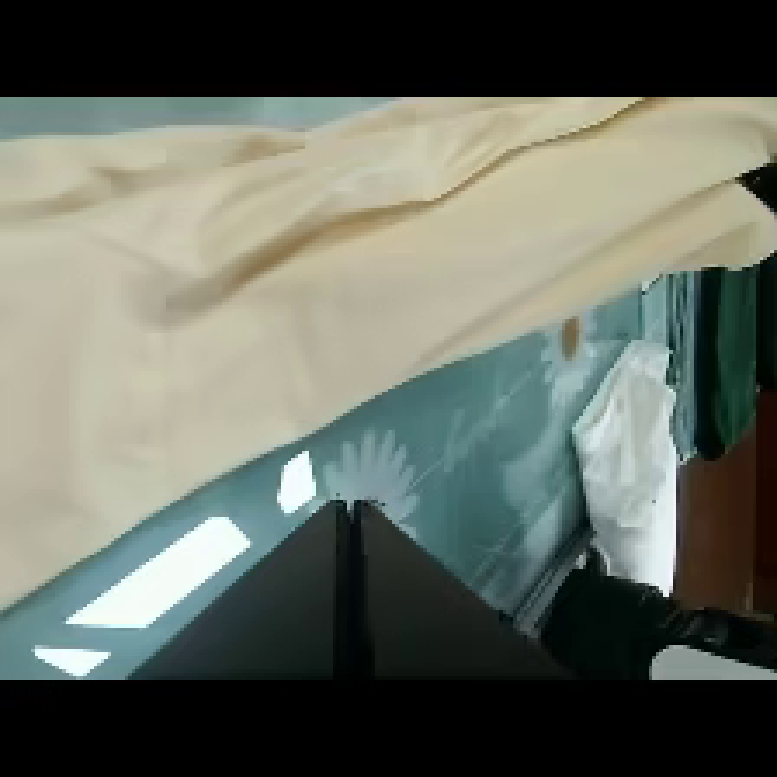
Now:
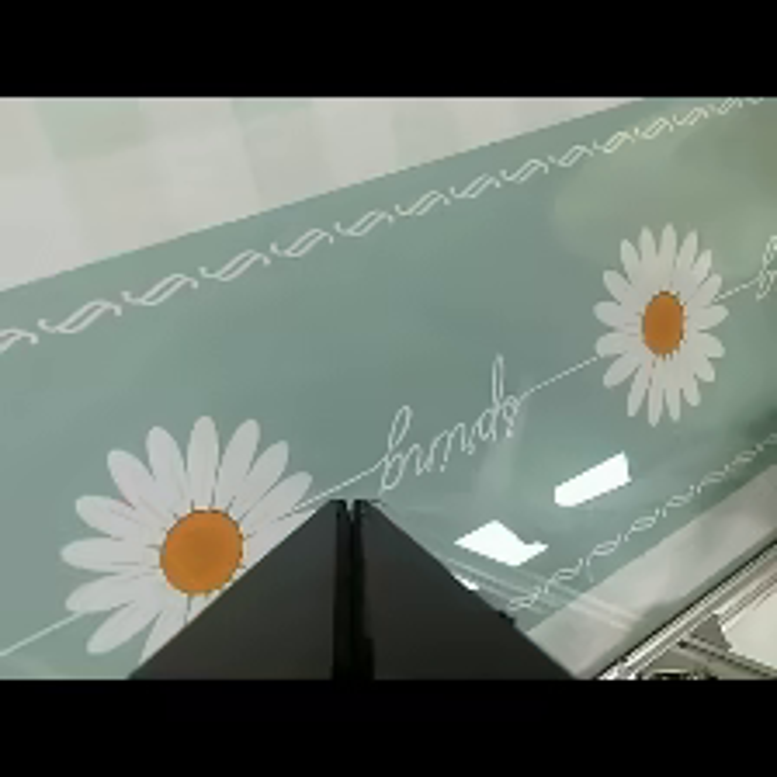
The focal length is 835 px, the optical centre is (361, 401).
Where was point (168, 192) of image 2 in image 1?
out of view
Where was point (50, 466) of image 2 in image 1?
out of view
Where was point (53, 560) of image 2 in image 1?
out of view
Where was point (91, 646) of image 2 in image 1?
out of view
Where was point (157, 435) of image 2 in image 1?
out of view
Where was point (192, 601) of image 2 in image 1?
out of view
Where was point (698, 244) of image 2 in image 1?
[396, 441]
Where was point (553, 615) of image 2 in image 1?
out of view
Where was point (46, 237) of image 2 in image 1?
out of view
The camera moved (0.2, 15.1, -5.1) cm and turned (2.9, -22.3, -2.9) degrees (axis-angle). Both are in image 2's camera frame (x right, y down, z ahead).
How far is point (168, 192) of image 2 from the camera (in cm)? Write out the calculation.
In image 1: out of view, so can't triangulate
Estimated depth ~ 33.8 cm
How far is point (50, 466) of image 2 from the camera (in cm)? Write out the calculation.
In image 1: out of view, so can't triangulate
Estimated depth ~ 32.4 cm
